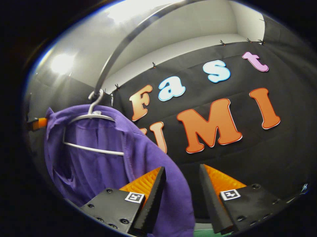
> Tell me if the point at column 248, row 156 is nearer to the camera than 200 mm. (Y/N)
N
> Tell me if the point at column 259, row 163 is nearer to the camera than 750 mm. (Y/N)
Y
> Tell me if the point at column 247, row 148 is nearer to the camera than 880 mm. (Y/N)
Y
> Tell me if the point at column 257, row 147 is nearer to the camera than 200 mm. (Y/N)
N
